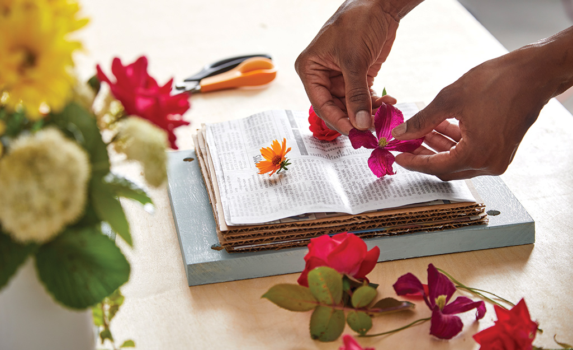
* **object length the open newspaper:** 25 centimeters
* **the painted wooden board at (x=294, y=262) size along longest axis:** 31 centimeters
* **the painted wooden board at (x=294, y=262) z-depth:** 66 centimeters
